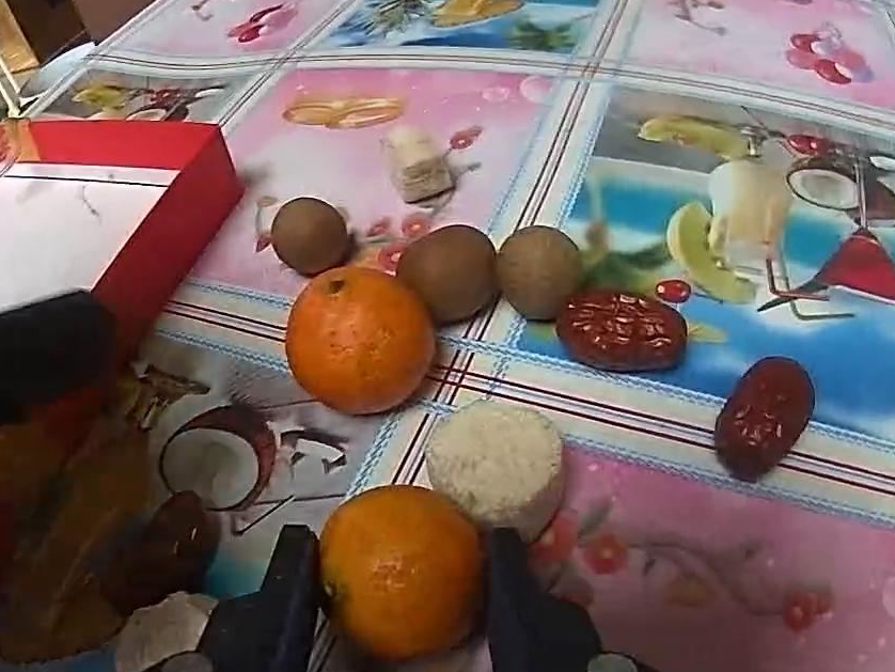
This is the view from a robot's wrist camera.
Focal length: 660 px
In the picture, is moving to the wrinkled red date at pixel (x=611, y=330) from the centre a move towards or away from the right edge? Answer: towards
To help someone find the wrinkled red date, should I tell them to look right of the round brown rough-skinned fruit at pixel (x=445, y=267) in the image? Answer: yes
